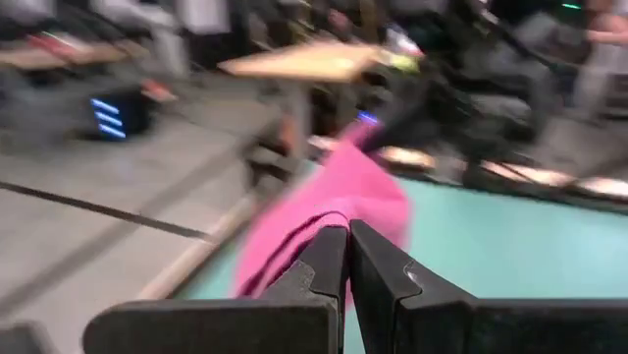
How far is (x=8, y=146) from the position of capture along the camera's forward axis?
8.675ft

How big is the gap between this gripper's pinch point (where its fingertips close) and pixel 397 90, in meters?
0.204

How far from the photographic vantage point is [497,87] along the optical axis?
23.2 centimetres

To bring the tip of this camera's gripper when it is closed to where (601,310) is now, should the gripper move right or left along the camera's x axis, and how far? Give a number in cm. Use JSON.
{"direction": "right", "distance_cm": 2.1}

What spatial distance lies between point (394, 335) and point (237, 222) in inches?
18.88

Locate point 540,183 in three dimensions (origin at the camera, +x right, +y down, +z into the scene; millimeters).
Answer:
(445, 6, 627)

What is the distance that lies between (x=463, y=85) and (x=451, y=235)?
34.6 cm

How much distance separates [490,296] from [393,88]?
30.9cm

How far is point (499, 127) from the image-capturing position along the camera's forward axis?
0.240 meters

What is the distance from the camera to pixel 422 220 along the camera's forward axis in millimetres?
562

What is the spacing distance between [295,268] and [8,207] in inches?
101.75

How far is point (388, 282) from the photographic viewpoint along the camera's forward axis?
0.065m

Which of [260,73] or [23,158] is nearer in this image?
[260,73]

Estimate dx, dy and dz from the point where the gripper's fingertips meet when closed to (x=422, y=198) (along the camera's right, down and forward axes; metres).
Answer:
(0.200, 0.017, 0.523)

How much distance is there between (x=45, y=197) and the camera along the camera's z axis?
2.024 meters

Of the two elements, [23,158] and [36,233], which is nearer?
[36,233]

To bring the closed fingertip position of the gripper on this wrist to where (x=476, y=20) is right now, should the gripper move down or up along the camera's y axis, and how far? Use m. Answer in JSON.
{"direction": "up", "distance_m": 0.141}

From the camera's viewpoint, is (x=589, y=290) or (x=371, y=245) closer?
(x=371, y=245)

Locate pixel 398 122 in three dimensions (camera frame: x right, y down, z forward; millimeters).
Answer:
(68, -48, 262)

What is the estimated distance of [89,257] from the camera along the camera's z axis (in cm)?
154.8

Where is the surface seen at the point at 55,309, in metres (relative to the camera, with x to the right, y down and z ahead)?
(-1.060, 0.522, 1.274)

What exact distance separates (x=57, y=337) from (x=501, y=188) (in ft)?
5.064

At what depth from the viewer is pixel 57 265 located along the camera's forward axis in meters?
1.489

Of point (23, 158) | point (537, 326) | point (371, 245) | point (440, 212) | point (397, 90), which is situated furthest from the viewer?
point (23, 158)

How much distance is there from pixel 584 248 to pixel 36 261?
2.055 m

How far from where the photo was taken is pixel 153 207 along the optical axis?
6.570 feet

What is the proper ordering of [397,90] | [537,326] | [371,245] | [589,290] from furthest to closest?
[589,290] → [397,90] → [371,245] → [537,326]
